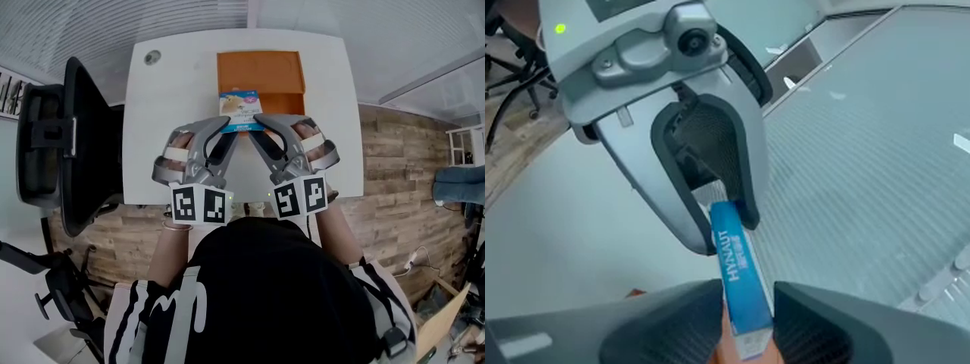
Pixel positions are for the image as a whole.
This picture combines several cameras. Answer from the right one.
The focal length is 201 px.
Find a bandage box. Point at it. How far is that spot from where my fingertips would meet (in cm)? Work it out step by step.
Where the fingertips would meet: pixel (735, 281), depth ≈ 10.7 cm
Bandage box: pixel (741, 281), depth ≈ 10.7 cm
Ahead = object depth − fingertip depth = 10.7 − 10.7 = 0.0 cm
Right of the fingertips ≈ 0.3 cm
Down from the fingertips ≈ 0.0 cm
Straight-line distance = √(ahead² + right² + down²) = √(0.0² + 0.3² + 0.0²) = 0.3 cm
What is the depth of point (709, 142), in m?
0.150
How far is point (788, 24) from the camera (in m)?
1.588
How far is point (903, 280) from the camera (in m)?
0.385
